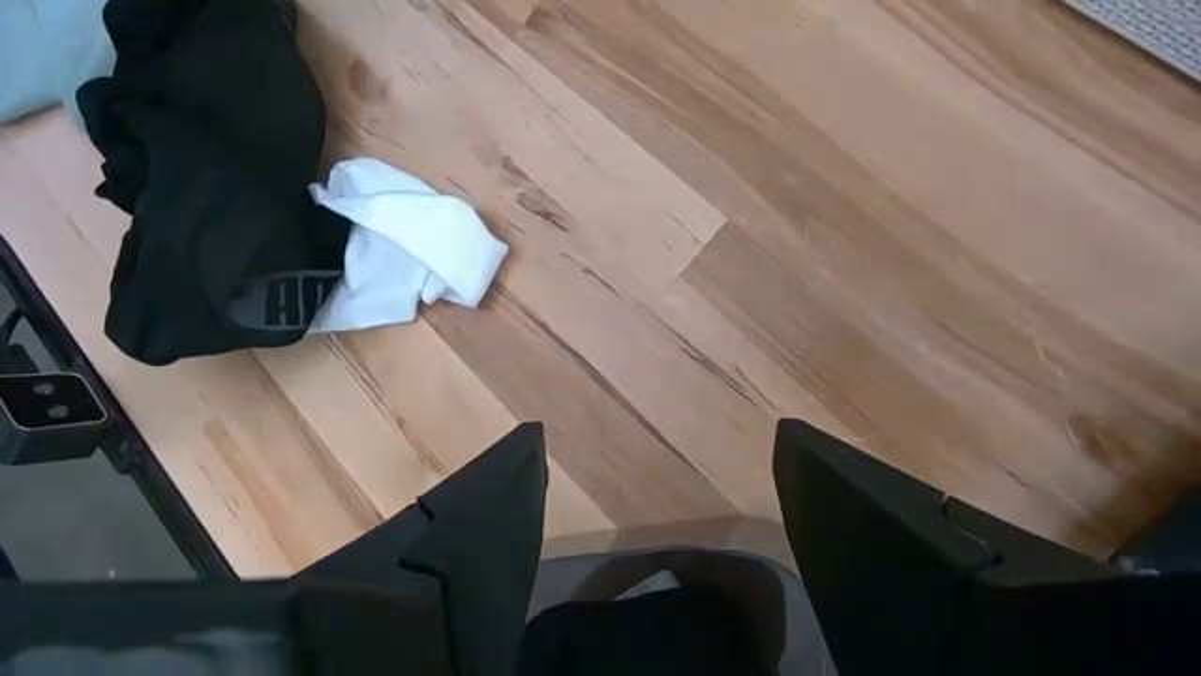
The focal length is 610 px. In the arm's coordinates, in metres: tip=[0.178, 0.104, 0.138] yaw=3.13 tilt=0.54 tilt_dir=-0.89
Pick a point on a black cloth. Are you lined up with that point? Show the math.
Black cloth: pixel (207, 109)
Where the gripper would land: (771, 401)
Offset right in the image ≈ -0.275 m
Offset up in the image ≈ 0.144 m
Image right, in the arm's axes = (cos(yaw), sin(yaw)) = (cos(3.13), sin(3.13)) = (-1.000, 0.012)
Image up, in the arm's axes = (-sin(yaw), cos(yaw)) = (-0.012, -1.000)
Move = offset right × image right + offset up × image up = -0.275 × (-1.000, 0.012) + 0.144 × (-0.012, -1.000) = (0.273, -0.147) m
Target = tip + move = (0.178, 0.104) + (0.273, -0.147) = (0.451, -0.043) m
Distance to move = √(0.273² + (-0.147)²) = 0.310 m
Lined up (within 0.02 m)? 0.310 ≥ 0.02, so no
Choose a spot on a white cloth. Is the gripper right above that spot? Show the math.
White cloth: pixel (426, 254)
Where the gripper would land: (771, 401)
Offset right in the image ≈ -0.154 m
Offset up in the image ≈ 0.066 m
Image right, in the arm's axes = (cos(yaw), sin(yaw)) = (cos(3.13), sin(3.13)) = (-1.000, 0.012)
Image up, in the arm's axes = (-sin(yaw), cos(yaw)) = (-0.012, -1.000)
Move = offset right × image right + offset up × image up = -0.154 × (-1.000, 0.012) + 0.066 × (-0.012, -1.000) = (0.153, -0.068) m
Target = tip + move = (0.178, 0.104) + (0.153, -0.068) = (0.331, 0.036) m
Distance to move = √(0.153² + (-0.068)²) = 0.167 m
Lined up (within 0.02 m)? 0.167 ≥ 0.02, so no
